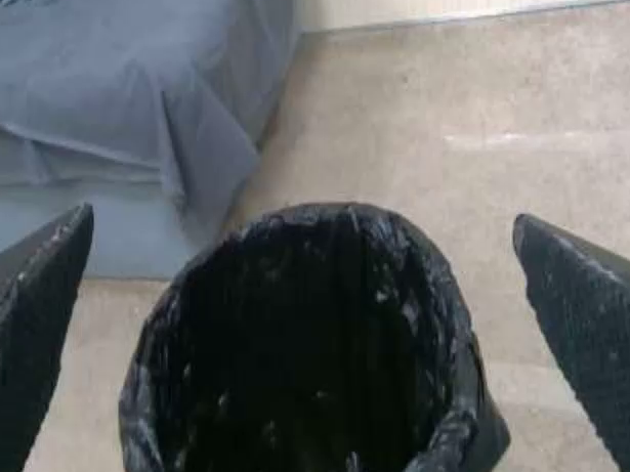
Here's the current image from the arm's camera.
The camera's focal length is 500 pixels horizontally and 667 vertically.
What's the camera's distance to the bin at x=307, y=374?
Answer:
Somewhere near 20.8 inches.
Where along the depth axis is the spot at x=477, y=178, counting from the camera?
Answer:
Looks like 34.3 inches.
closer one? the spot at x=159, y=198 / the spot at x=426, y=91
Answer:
I'd say the spot at x=159, y=198.
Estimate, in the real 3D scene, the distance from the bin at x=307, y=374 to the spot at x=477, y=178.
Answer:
~18.6 inches
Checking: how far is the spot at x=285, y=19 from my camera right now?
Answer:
41.3 inches.
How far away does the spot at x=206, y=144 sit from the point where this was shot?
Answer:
That's 28.2 inches.
